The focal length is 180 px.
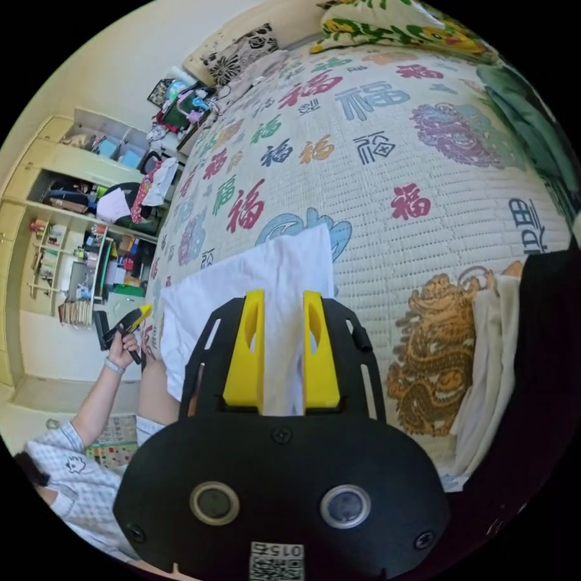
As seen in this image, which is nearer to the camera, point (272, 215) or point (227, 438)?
point (227, 438)

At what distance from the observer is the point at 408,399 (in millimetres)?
141

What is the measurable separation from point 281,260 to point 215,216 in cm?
29.0

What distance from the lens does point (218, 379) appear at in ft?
0.206

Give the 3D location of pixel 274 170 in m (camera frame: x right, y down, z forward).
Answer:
(-0.032, -0.244, 0.319)

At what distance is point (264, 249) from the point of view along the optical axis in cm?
28.1

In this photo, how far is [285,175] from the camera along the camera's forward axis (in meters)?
0.296

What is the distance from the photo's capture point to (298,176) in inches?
10.89

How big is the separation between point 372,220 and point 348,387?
19.6 centimetres

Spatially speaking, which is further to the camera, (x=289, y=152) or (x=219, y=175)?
(x=219, y=175)

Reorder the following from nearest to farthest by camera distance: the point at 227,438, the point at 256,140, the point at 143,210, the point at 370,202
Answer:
the point at 227,438, the point at 370,202, the point at 256,140, the point at 143,210

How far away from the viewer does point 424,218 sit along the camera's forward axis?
15.8 centimetres

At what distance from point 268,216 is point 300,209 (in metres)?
0.067

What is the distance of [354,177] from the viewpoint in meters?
0.215

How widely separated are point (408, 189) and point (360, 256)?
0.352 ft

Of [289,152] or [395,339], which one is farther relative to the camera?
[289,152]

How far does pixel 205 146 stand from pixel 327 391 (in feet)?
3.804

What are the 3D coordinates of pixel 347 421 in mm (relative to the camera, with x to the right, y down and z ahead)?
(18, 41, 46)

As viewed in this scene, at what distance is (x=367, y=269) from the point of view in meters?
0.192

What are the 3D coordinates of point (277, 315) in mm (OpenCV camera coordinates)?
(-19, 35, 251)

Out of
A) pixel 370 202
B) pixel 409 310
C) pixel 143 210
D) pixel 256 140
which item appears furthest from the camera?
pixel 143 210

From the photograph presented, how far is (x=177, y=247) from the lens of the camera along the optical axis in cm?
56.9

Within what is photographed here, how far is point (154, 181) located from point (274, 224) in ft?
5.131
